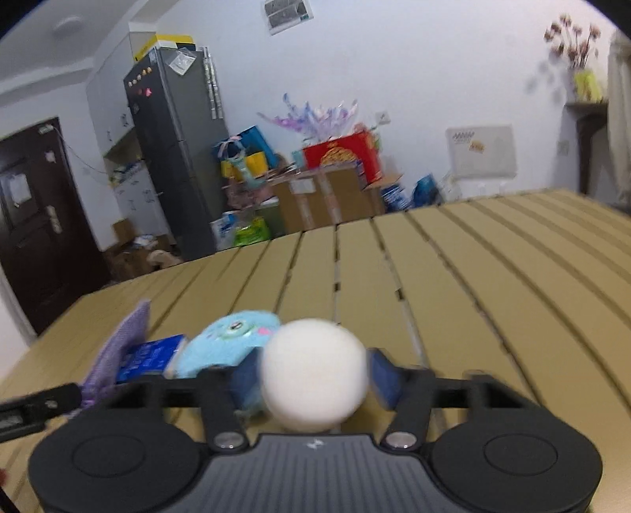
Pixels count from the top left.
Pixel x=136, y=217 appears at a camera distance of 9.1ft.
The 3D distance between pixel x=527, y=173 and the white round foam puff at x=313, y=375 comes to 6.5ft.
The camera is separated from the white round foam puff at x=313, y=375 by 0.4ft.
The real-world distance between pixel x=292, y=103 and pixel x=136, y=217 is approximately 7.0ft.
